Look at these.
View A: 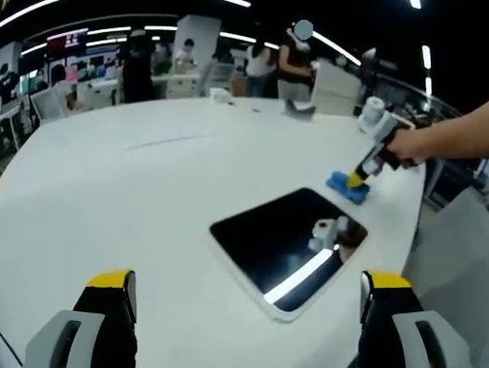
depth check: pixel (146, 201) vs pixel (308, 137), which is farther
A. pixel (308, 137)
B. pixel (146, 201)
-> A
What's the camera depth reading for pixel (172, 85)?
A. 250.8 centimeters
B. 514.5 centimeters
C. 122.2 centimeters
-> A
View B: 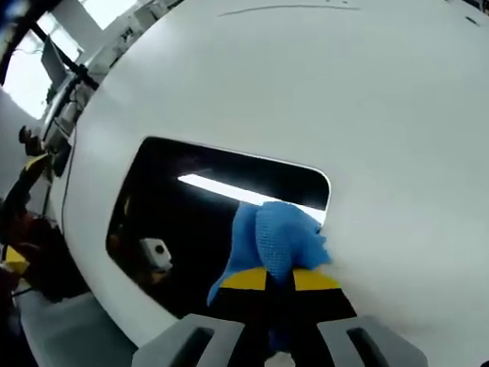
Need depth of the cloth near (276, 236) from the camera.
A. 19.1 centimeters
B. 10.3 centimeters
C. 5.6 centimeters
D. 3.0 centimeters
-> B
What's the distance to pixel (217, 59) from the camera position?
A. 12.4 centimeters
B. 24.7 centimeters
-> B
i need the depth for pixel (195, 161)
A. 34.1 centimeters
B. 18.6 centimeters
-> B
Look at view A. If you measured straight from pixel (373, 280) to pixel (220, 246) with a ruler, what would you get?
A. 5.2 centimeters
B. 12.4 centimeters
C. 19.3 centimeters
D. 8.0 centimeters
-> C
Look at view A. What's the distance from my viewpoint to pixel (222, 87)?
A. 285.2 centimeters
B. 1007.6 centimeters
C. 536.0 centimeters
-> A
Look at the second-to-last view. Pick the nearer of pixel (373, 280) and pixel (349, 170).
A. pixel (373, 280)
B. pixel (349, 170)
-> A
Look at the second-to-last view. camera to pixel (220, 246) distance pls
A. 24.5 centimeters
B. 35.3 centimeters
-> A
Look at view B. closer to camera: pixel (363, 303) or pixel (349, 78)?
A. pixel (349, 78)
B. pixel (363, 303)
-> B
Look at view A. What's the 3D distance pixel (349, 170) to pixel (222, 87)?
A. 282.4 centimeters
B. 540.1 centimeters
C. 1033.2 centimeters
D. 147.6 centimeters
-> A
